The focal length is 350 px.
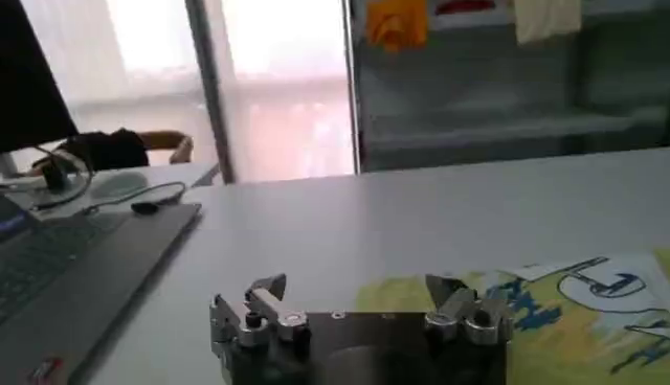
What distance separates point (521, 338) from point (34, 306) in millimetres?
431

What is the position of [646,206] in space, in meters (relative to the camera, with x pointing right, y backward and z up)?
(0.383, -0.423, -0.012)

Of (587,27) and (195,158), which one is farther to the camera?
(195,158)

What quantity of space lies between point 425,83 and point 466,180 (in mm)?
1000

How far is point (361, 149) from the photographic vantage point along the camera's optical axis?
3.512 ft

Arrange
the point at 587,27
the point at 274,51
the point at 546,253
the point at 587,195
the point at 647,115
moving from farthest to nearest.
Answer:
the point at 274,51
the point at 587,27
the point at 647,115
the point at 587,195
the point at 546,253

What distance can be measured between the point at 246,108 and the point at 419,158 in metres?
0.888

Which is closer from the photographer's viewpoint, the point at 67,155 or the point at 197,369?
the point at 197,369

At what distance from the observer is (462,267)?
1.127 ft

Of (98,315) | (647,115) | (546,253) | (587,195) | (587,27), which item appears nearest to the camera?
(98,315)

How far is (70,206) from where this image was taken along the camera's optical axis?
0.629 meters

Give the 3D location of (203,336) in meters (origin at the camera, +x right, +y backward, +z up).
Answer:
(-0.111, -0.287, -0.117)

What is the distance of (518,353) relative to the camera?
238 mm

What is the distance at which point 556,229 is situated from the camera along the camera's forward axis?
39.3 cm

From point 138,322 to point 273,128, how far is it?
5.018 feet

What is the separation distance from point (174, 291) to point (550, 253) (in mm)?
385

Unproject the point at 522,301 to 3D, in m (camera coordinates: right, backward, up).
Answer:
(0.156, -0.287, -0.088)

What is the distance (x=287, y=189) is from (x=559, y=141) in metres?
1.390

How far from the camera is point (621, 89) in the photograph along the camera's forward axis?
1398 millimetres

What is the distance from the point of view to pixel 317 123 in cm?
172.8

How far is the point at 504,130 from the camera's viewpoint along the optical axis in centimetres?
115.8

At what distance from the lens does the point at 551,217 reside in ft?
1.381

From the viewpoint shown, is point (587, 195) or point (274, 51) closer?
point (587, 195)
